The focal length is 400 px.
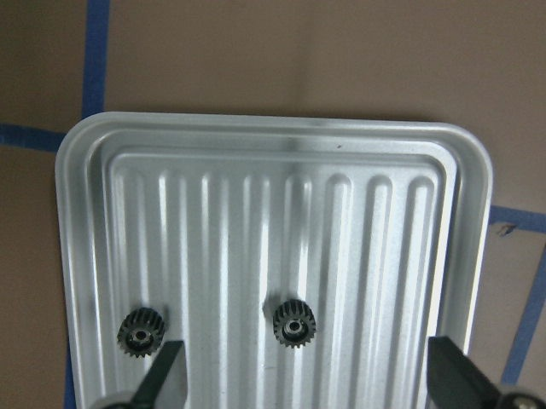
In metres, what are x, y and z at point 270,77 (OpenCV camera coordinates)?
(-0.002, -0.058, 0.182)

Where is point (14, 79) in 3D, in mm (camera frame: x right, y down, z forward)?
(-118, -57, 179)

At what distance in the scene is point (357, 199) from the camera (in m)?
0.19

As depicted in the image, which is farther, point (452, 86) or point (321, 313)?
point (321, 313)

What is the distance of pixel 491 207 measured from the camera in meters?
0.20

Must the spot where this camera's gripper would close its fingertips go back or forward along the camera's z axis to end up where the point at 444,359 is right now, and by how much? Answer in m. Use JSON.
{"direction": "back", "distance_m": 0.031}

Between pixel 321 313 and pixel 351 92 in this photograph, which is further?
pixel 321 313

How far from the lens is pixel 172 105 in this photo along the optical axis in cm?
18.4

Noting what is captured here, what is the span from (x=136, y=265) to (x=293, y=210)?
83 mm

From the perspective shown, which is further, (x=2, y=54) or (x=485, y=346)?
(x=485, y=346)

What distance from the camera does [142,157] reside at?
18.7cm

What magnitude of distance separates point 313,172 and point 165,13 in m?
0.10

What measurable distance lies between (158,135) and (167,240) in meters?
0.05

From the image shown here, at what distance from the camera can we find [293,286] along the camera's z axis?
20.3 centimetres

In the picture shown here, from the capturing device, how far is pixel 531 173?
0.20 meters

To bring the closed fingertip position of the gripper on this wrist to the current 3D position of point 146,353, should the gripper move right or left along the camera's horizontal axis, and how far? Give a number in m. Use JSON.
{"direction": "left", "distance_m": 0.075}

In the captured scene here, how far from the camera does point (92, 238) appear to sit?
0.634 feet

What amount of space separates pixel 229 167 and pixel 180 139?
0.03 meters

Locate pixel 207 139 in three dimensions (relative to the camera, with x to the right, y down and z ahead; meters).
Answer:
(-0.031, -0.031, 0.185)

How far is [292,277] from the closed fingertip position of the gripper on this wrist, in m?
0.05

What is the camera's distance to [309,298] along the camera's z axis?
204 millimetres

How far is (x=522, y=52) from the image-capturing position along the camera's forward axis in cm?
18.3

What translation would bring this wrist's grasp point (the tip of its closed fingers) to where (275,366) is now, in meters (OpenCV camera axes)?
(-0.011, 0.029, 0.053)

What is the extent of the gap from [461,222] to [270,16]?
134 millimetres

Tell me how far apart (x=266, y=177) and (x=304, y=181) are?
1.9cm
